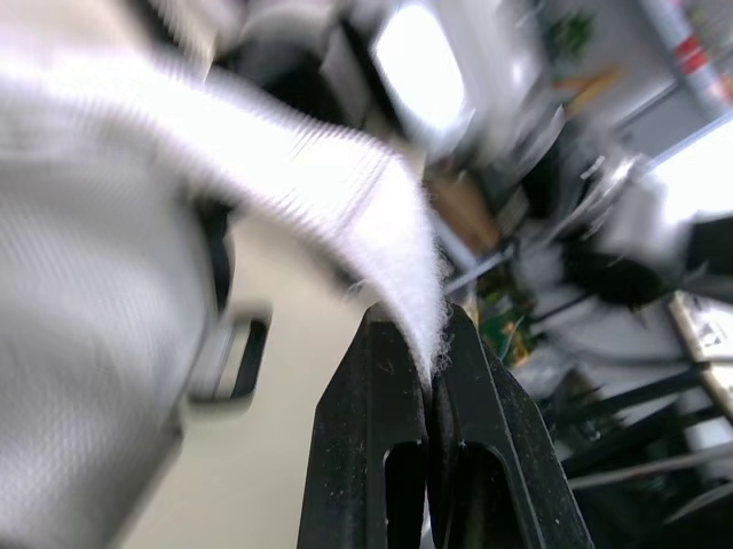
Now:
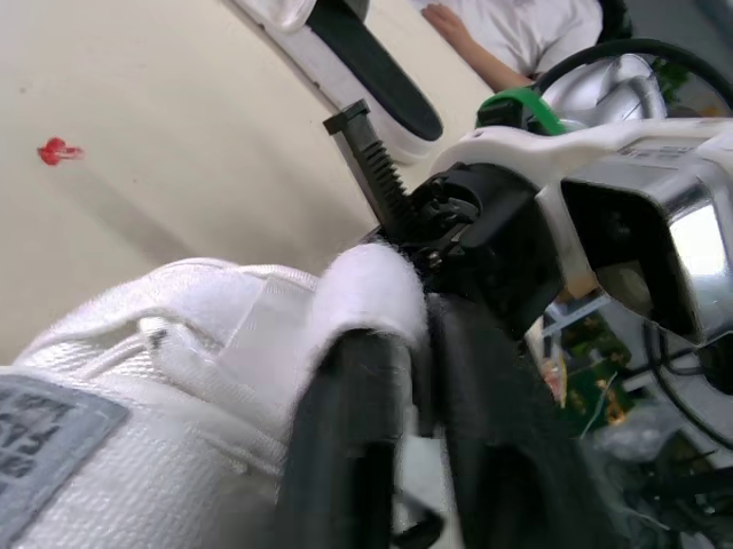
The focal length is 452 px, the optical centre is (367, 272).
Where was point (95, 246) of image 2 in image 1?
out of view
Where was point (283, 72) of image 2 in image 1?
out of view
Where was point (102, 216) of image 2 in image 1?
out of view
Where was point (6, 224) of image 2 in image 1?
out of view
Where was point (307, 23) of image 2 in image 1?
out of view
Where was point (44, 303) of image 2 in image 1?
out of view
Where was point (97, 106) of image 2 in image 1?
out of view
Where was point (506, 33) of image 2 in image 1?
out of view
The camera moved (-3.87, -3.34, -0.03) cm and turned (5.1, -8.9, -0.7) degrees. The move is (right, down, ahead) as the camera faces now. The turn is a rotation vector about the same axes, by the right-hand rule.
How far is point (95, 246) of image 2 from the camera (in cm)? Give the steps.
In image 1: out of view, so can't triangulate
Estimated depth ≈ 14.9 cm
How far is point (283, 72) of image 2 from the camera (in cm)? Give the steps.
In image 1: out of view, so can't triangulate
Estimated depth ≈ 28.4 cm
